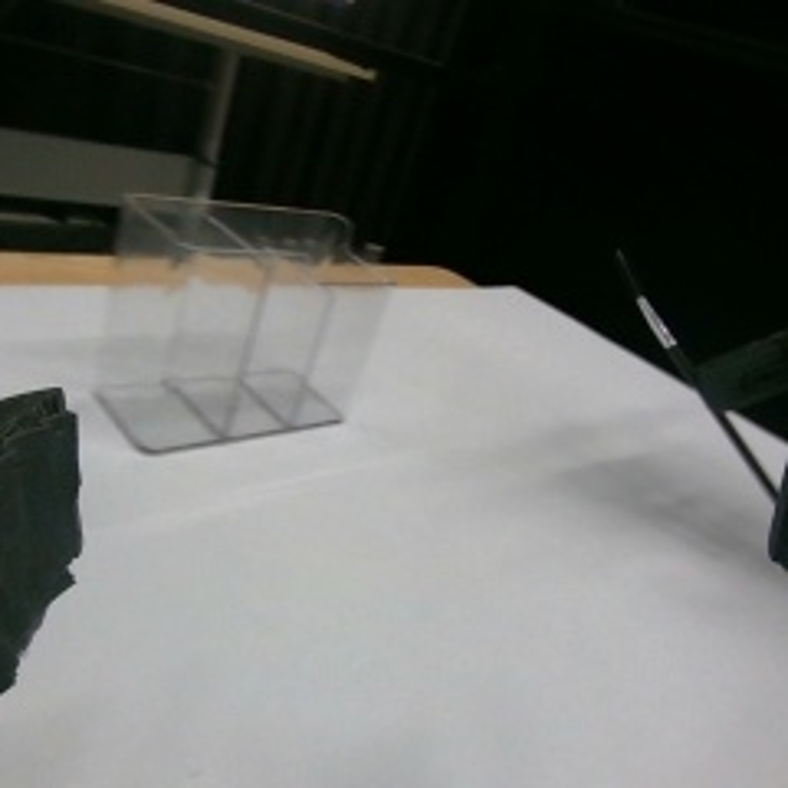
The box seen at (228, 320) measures 130 millimetres across.
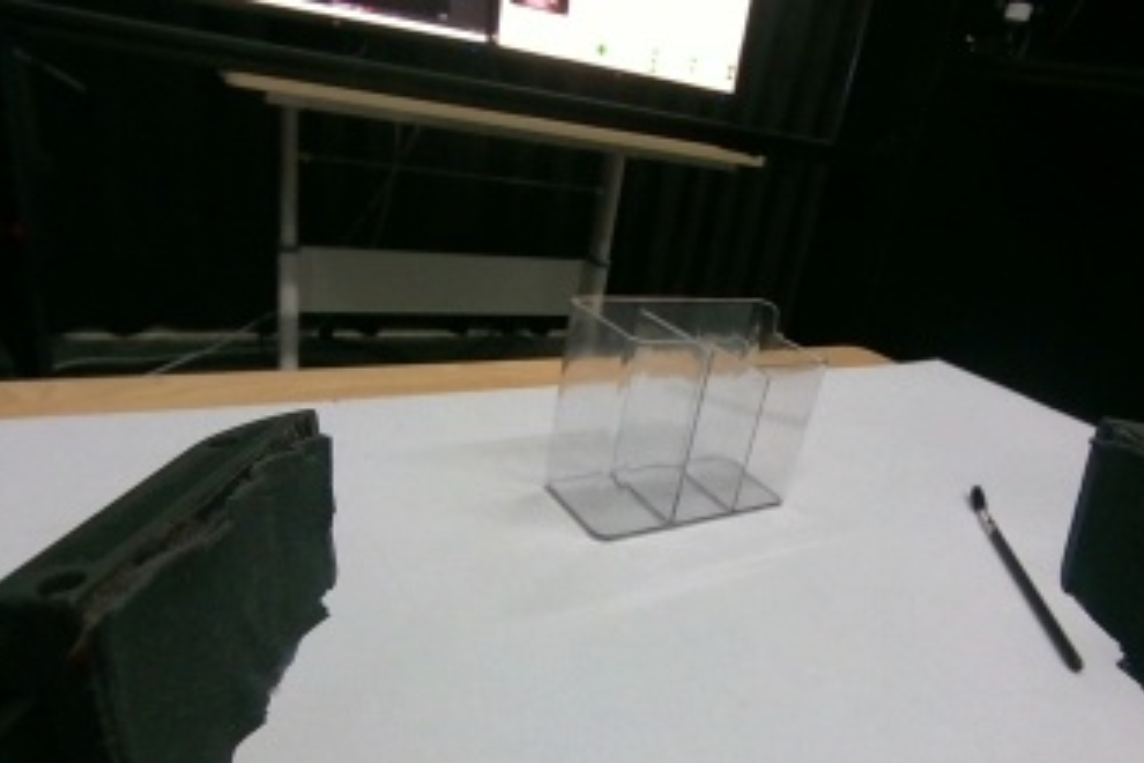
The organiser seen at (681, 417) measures 135 millimetres across.
